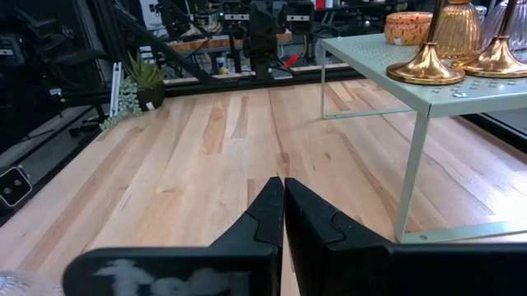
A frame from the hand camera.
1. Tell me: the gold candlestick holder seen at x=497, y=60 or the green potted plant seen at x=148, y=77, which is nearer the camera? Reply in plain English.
Comparing how far the gold candlestick holder seen at x=497, y=60 and the green potted plant seen at x=148, y=77 are from the camera, the nearer is the gold candlestick holder.
